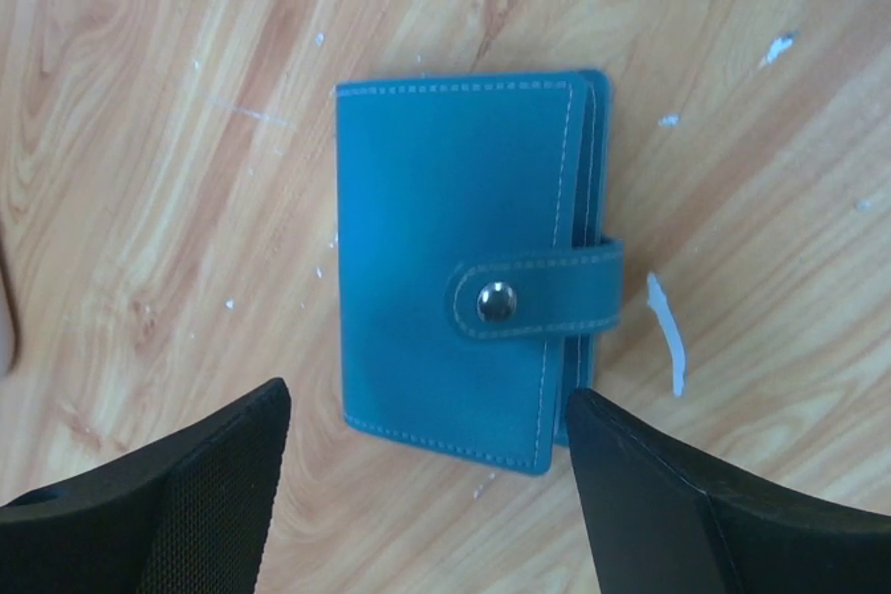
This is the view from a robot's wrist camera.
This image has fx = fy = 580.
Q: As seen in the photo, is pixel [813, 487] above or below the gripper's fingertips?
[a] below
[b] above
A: a
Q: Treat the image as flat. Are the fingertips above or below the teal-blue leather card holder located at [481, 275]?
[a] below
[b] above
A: a
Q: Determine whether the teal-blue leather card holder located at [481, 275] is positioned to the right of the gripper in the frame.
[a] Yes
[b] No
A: a
